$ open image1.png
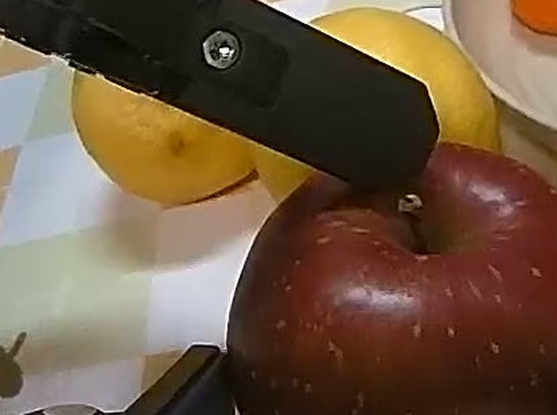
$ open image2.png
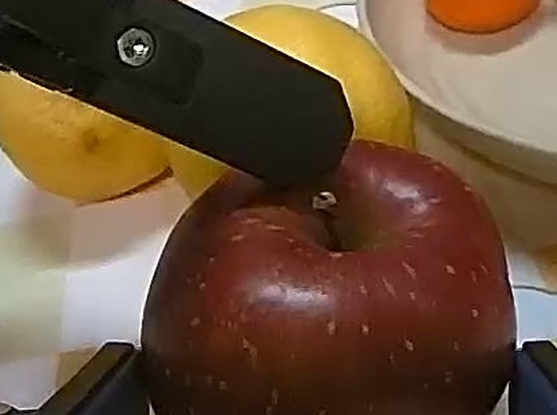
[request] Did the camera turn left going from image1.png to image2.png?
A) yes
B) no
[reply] B
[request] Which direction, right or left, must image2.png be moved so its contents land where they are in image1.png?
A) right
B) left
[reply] A
